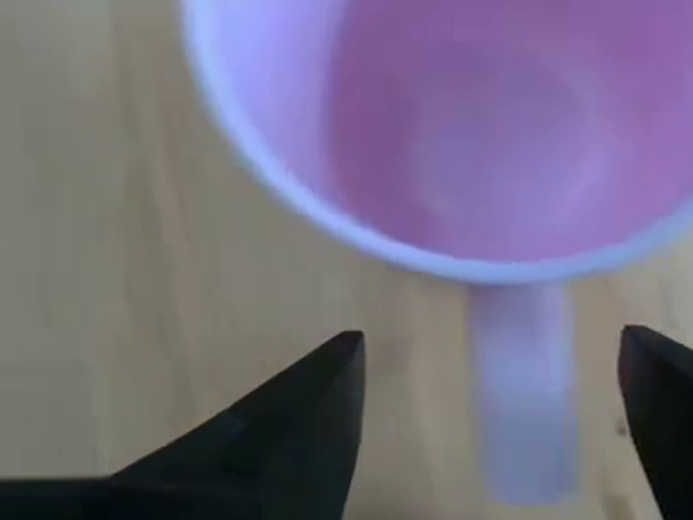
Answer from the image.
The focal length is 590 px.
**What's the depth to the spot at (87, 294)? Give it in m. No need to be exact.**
Looks like 0.18 m.

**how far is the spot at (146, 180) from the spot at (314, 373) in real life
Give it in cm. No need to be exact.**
I get 12 cm.

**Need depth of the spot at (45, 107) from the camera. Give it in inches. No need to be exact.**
Depth: 8 in.

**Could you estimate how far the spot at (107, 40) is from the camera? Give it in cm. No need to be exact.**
Roughly 19 cm.

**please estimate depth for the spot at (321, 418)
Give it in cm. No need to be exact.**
It's 8 cm away.

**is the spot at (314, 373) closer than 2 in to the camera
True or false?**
false

